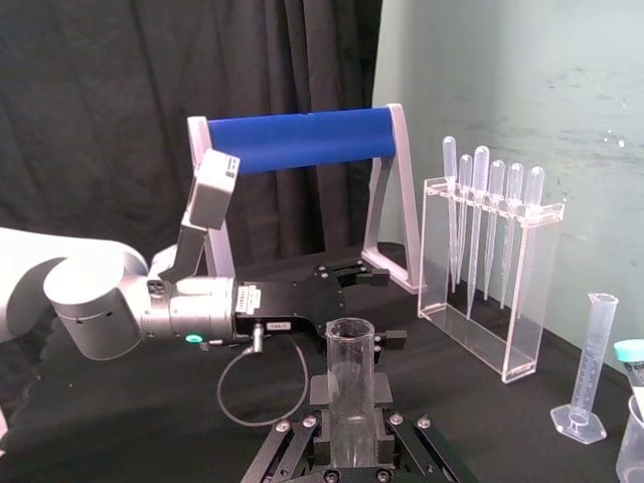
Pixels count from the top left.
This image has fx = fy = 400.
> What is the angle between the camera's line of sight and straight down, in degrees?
69
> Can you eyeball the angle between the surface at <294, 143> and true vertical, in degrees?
13
